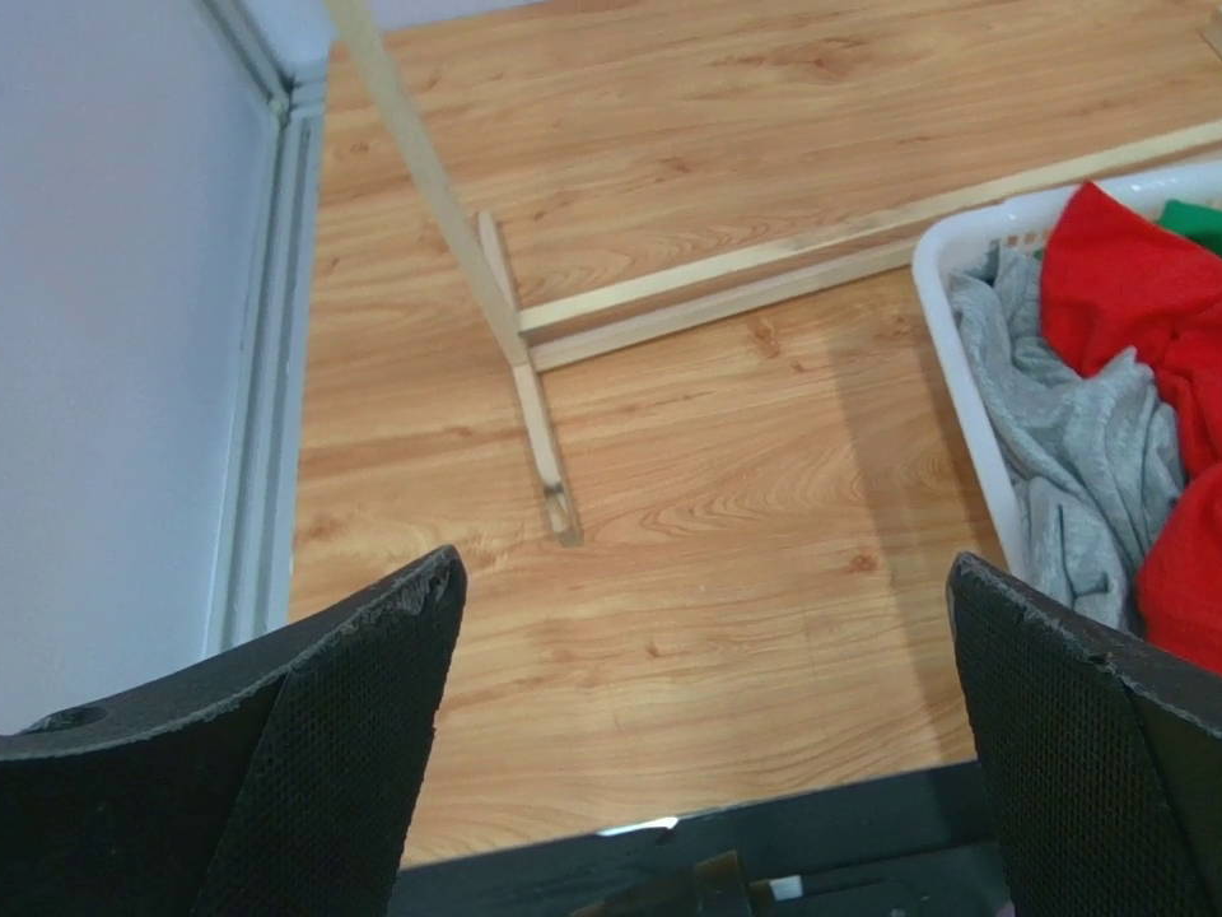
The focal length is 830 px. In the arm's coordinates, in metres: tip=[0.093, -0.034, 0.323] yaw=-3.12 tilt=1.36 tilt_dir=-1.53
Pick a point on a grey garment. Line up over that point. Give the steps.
Grey garment: pixel (1083, 428)
Going straight down, the gripper lands at: (765, 790)
Offset right in the picture: about 0.154 m
Offset up in the picture: about 0.142 m
Picture right, in the arm's axes = (cos(yaw), sin(yaw)) = (cos(-3.12), sin(-3.12)) = (-1.000, -0.022)
Picture up, in the arm's axes = (-sin(yaw), cos(yaw)) = (0.022, -1.000)
Move = offset right * picture right + offset up * picture up = 0.154 * (-1.000, -0.022) + 0.142 * (0.022, -1.000) = (-0.151, -0.145) m
Goal = tip + move = (0.093, -0.034) + (-0.151, -0.145) = (-0.058, -0.179) m
Length of the move = sqrt((-0.151)^2 + (-0.145)^2) = 0.209 m
Lined up before the move (within 0.02 m)? 0.209 >= 0.02, so no
